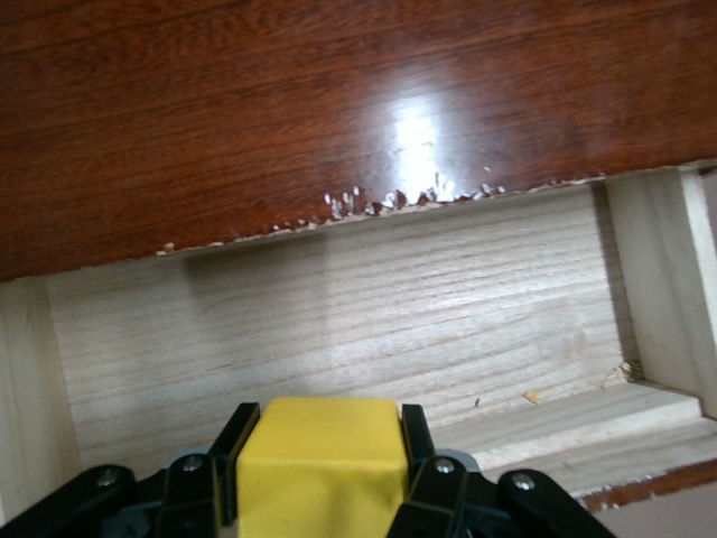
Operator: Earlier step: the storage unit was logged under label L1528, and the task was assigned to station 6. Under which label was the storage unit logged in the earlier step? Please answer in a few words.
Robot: Label L1528
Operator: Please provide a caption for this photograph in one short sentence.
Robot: A black gripper holds a yellow block at an open, pale wooden drawer.
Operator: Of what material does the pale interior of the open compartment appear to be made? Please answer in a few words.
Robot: Light-coloured wood
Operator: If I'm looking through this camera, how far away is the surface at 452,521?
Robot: 8.8 cm
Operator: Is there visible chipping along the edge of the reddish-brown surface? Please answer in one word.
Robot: Yes
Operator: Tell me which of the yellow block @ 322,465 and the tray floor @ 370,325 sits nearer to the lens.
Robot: the yellow block
